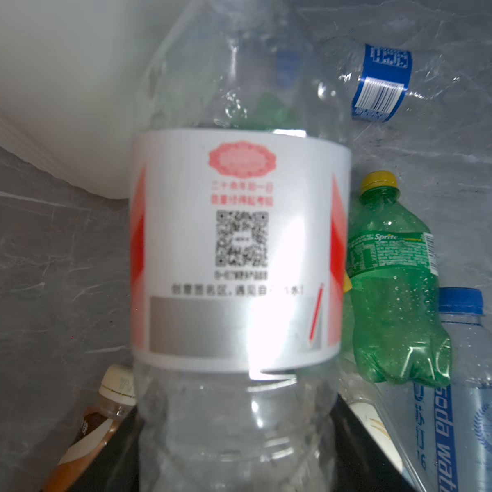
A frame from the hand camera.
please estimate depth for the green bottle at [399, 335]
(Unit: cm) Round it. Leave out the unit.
19
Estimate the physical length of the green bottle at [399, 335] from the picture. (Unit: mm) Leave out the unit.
156
